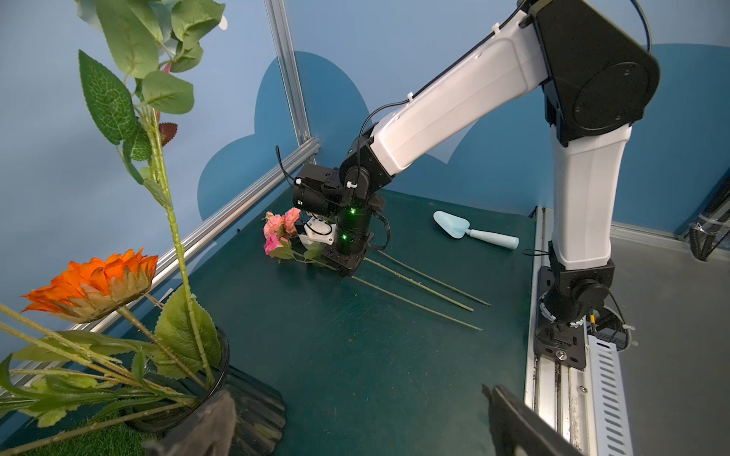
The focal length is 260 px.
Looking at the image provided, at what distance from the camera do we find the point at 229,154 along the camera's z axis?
61.0 centimetres

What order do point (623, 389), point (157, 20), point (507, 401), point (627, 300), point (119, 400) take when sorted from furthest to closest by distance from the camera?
point (627, 300) > point (623, 389) > point (119, 400) > point (157, 20) > point (507, 401)

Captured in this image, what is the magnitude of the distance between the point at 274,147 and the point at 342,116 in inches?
8.31

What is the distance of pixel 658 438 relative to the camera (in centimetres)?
34.5

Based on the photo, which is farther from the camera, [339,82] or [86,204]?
[339,82]

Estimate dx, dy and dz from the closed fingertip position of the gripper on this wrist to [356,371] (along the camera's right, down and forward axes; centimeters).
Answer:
(-0.5, 14.4, 33.3)

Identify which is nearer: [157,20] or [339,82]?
[157,20]

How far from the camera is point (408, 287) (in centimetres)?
53.1

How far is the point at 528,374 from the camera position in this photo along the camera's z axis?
1.338 ft

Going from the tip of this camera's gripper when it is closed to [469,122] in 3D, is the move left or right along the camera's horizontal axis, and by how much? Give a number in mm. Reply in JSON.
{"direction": "right", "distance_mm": 121}

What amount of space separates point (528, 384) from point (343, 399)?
0.958ft

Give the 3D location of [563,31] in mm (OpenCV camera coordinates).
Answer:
(170, -169, 213)

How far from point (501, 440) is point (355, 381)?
1.216 feet

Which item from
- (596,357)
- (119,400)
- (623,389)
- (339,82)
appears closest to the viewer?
(119,400)

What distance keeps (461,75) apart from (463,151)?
0.408 meters

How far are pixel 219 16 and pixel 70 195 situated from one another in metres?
0.392

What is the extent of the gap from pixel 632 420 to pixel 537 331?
0.147 m

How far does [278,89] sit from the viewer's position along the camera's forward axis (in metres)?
0.672

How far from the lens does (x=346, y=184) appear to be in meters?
0.354

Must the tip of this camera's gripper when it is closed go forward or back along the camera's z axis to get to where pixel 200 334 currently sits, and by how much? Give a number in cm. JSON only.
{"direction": "forward", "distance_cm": 16.9}

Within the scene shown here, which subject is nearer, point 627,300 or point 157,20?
point 157,20

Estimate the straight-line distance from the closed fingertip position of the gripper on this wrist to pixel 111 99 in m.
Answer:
0.236

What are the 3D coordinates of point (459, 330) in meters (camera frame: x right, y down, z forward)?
(0.181, 0.141, 0.463)

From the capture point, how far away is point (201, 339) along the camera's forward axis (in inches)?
10.54

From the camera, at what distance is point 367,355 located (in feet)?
1.460

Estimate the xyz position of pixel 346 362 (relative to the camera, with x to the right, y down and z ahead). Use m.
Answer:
(-0.022, 0.185, 0.438)

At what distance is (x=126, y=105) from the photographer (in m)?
0.183
